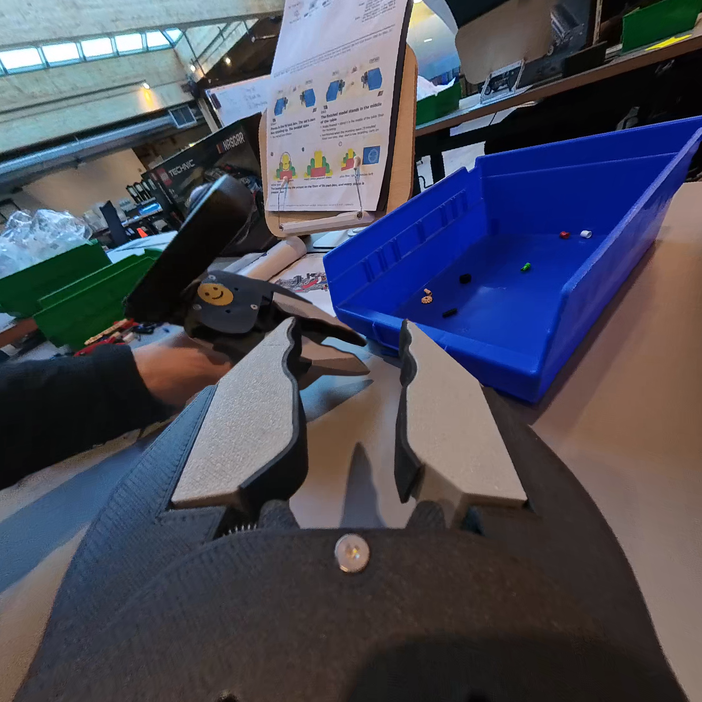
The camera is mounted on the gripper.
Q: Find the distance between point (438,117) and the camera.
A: 1.563 metres
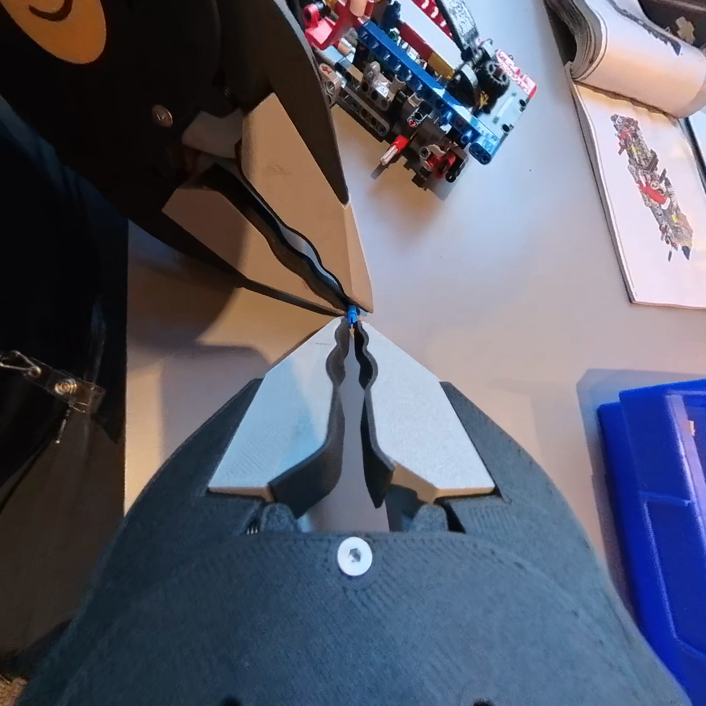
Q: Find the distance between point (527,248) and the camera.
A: 0.235 metres
